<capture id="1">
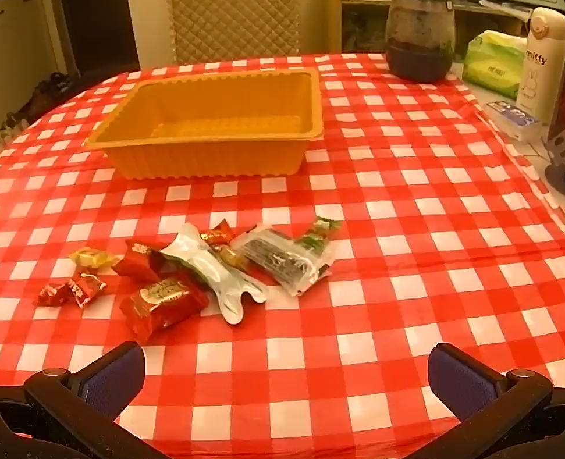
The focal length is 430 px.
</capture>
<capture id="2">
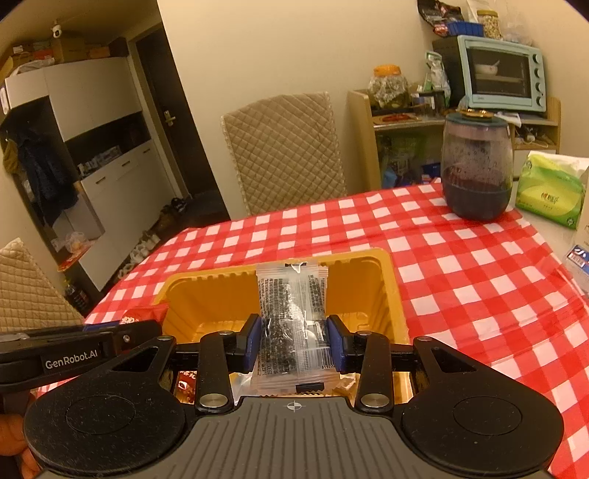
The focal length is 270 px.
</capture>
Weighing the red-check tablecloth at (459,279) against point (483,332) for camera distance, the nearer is point (483,332).
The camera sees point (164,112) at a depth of two thousand five hundred eighty-eight millimetres.
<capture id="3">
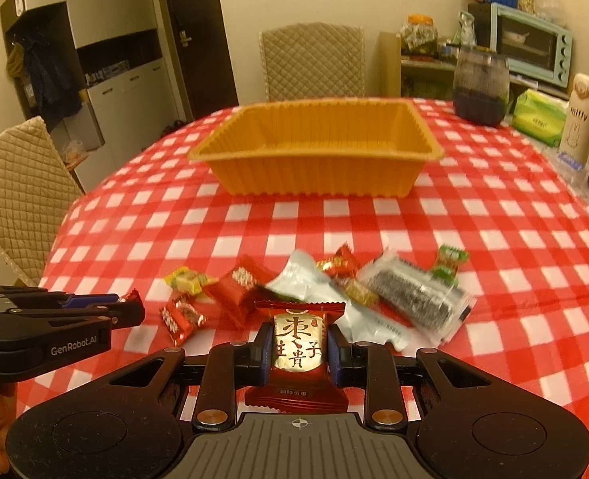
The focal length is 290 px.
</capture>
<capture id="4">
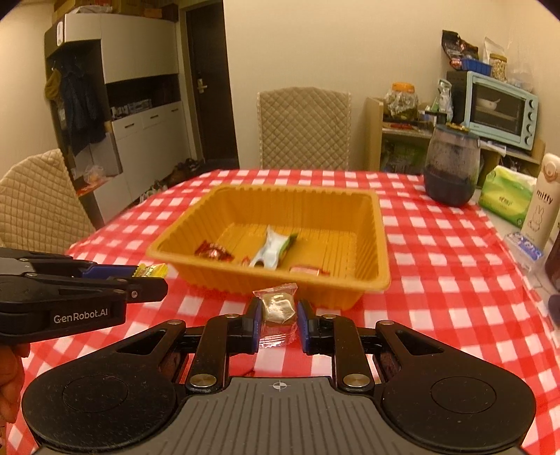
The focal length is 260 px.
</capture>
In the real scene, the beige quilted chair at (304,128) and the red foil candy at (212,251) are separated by nine hundred fifty-five millimetres, point to point.
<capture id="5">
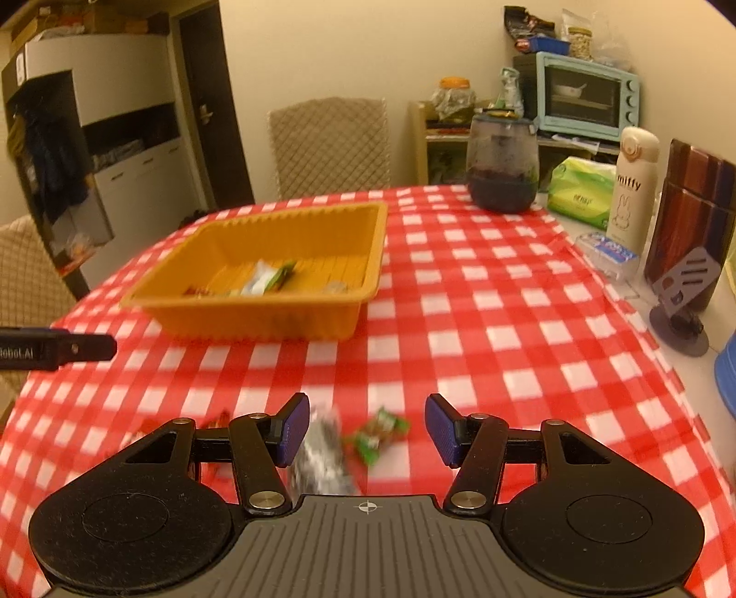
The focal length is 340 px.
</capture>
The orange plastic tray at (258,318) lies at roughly three hundred millimetres from the camera.
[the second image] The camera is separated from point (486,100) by seven hundred thirty-five millimetres.
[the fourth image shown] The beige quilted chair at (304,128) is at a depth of one thousand one hundred twenty-four millimetres.
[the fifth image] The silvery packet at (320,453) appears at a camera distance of two hundred five millimetres.
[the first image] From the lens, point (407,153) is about five hundred thirty-five millimetres away.
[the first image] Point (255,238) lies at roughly four hundred one millimetres from the camera.
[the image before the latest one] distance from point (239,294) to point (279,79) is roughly one thousand two hundred eighty-nine millimetres
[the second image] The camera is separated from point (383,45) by nine hundred ten millimetres.
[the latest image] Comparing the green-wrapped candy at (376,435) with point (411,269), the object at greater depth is point (411,269).
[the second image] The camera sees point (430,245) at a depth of three hundred fifty-four millimetres.
